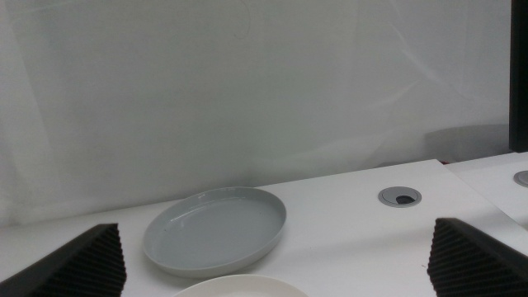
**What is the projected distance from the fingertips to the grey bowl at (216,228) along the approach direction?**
336 mm.

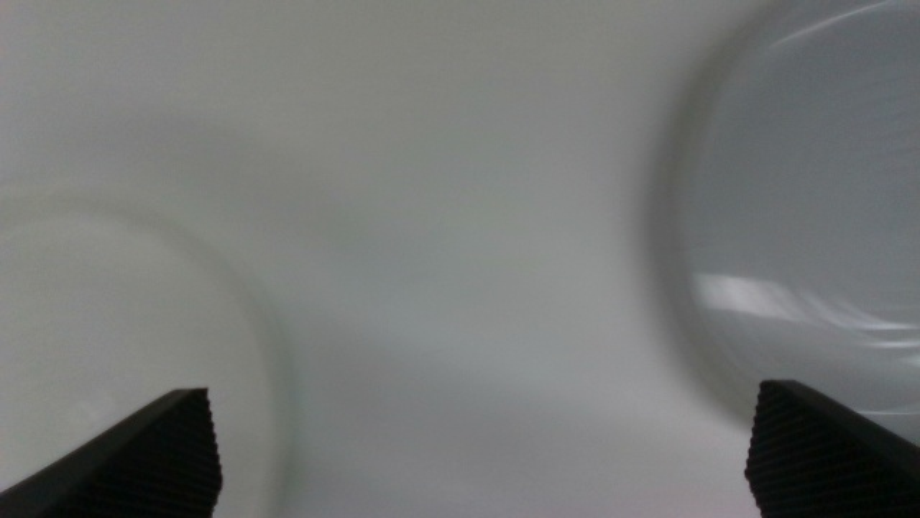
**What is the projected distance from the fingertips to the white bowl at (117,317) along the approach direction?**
131 mm.

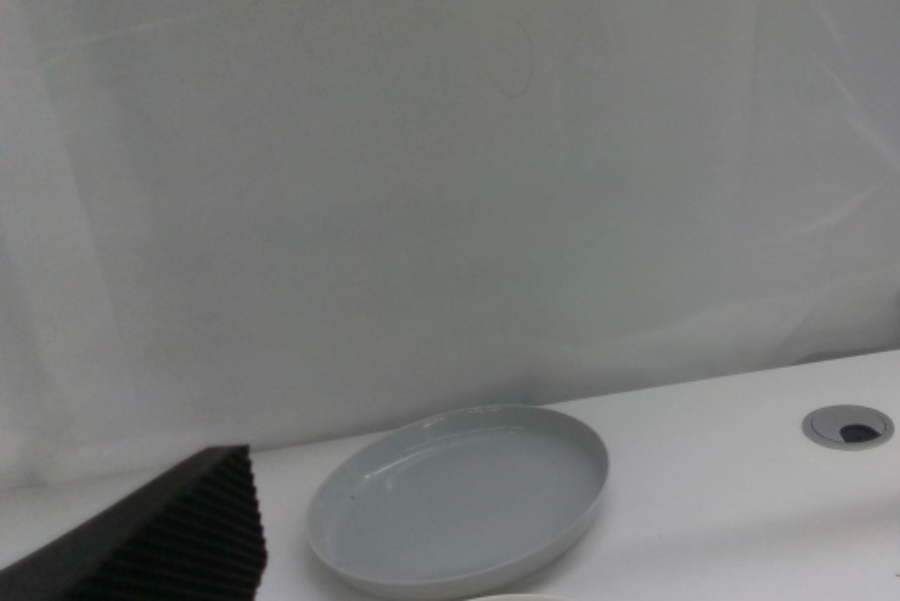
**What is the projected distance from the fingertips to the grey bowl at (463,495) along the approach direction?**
328 mm.

